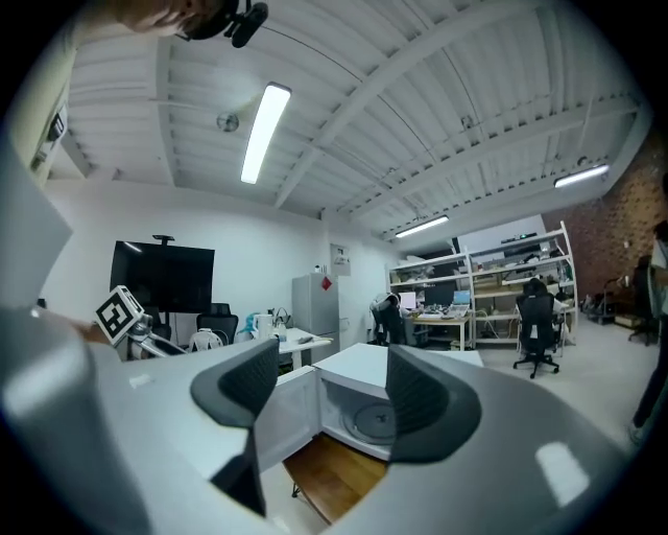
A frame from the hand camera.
- Compute the depth of the spot at (256, 353) in camera coordinates.
A) 67 mm
B) 149 mm
C) 223 mm
D) 100 mm
- A)
- Which is closer: the spot at (224, 377), the spot at (395, 365)?
A) the spot at (224, 377)
B) the spot at (395, 365)
- A)
- the camera and the spot at (262, 352) more than 50 mm apart?
A) Yes
B) No
- A)
- Estimate how far the spot at (224, 377) lies from the spot at (264, 375) in the physical scene.
A) 31 mm
B) 51 mm
C) 140 mm
D) 85 mm
- A)
- Estimate, in the real 3D scene, the distance from the spot at (240, 387) to the spot at (406, 372).
A) 37 mm
B) 77 mm
- B)
- What's the distance from my viewpoint to the spot at (240, 387)?
A) 31 mm
B) 52 mm
- B)
- How much distance separates the camera from the spot at (264, 375)?
A) 280 mm
B) 176 mm
C) 111 mm
D) 70 mm
- D)
- Estimate the camera's range to the spot at (406, 372).
A) 298 mm
B) 137 mm
C) 63 mm
- C)
